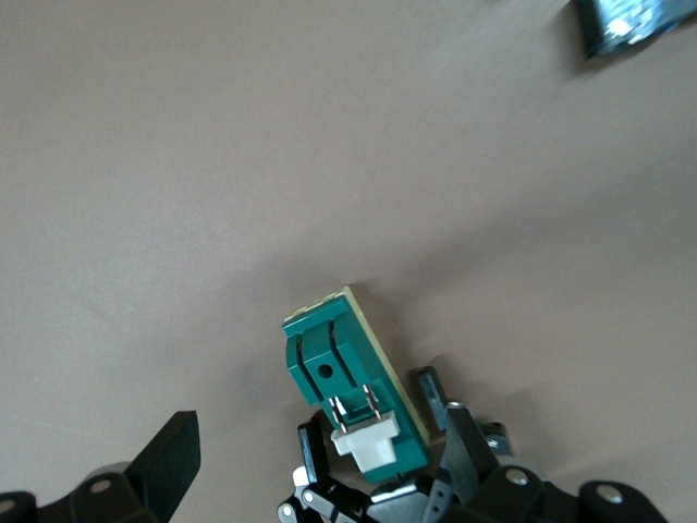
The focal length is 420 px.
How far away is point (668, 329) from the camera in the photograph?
0.811 feet

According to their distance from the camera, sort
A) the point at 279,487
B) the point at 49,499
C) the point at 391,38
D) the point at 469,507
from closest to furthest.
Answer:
the point at 469,507
the point at 391,38
the point at 279,487
the point at 49,499

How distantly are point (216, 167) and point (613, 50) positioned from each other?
23.1 cm

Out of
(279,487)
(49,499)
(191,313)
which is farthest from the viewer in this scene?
(49,499)

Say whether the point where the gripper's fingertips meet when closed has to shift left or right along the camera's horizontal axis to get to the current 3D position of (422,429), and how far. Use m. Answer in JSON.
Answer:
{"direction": "right", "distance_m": 0.057}

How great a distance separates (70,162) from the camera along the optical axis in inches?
10.88

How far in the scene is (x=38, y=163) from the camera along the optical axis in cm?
28.0

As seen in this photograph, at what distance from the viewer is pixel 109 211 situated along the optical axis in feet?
0.921

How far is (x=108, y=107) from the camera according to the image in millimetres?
264

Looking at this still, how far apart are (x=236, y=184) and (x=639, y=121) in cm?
23.1

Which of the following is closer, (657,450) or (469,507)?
(469,507)

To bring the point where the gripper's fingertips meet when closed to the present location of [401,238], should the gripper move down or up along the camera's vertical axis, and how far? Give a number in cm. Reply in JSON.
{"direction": "up", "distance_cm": 7.5}

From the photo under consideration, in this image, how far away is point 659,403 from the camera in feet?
0.849

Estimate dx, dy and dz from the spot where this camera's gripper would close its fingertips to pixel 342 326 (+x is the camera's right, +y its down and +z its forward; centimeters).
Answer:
(0.6, -2.4, 7.5)

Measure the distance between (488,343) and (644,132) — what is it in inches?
5.76

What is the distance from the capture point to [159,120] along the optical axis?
0.859 ft

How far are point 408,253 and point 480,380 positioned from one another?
9.6 centimetres

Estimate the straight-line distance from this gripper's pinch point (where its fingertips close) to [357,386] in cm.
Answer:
7.3

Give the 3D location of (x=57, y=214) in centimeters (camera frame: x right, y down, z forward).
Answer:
(-20.2, -3.4, 28.7)

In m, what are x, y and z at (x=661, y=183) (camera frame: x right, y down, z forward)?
(0.171, -0.044, 0.229)

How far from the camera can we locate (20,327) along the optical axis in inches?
12.35

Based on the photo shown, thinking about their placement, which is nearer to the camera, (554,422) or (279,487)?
(554,422)

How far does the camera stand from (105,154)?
10.70 inches

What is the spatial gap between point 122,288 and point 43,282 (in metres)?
0.063

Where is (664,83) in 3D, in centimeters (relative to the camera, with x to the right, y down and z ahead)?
(16.3, -9.4, 21.7)

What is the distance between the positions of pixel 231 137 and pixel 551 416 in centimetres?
27.0
